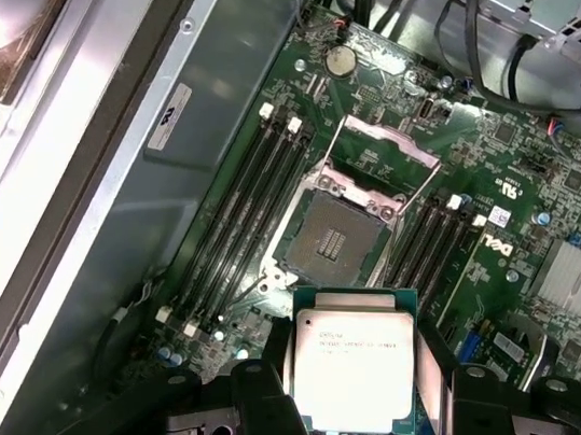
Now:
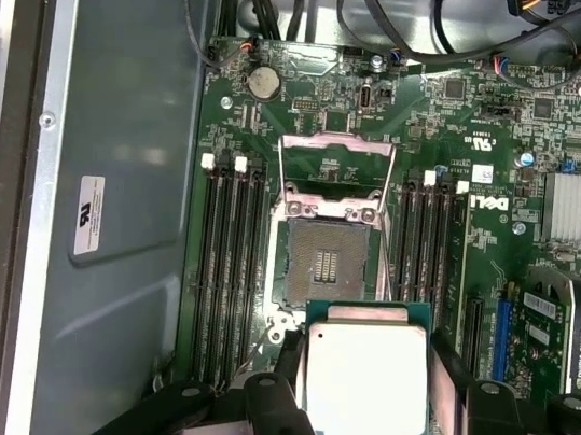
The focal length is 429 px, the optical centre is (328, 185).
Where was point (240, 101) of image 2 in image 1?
[313, 69]
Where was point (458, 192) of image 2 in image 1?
[474, 224]
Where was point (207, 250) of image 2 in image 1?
[233, 189]
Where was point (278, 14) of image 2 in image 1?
[374, 4]
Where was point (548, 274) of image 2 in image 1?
[526, 323]
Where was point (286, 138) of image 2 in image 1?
[349, 118]
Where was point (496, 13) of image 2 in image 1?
[566, 80]
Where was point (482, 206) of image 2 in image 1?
[488, 244]
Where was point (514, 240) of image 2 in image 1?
[504, 285]
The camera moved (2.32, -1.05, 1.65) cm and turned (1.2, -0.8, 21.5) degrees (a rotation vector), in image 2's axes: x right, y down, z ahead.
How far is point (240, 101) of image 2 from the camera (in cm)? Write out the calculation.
Same point in image 1: (313, 69)
Lens distortion: small
Without the rotation = (313, 69) rotated by (-1.2, 0.8, -21.5) degrees = (279, 91)
Shift in x = 279 - 240 = 39 px
Pixels from centre = 279 - 328 = -49 px
Depth = (focal length * move right - pixels from centre * move ahead) / shift = (429 * 2.32 - (-49) * 1.65) / 39 = (995.28 - (-80.85)) / 39 = 1076.13 / 39 = 27.6 cm
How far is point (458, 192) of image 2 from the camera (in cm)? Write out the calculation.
Same point in image 1: (474, 224)
Lens distortion: small
Without the rotation = (474, 224) rotated by (-1.2, 0.8, -21.5) degrees = (487, 175)
Shift in x = 487 - 458 = 29 px
Pixels from centre = 487 - 328 = 159 px
Depth = (focal length * move right - pixels from centre * move ahead) / shift = (429 * 2.32 - 159 * 1.65) / 29 = (995.28 - 262.35) / 29 = 732.93 / 29 = 25.3 cm
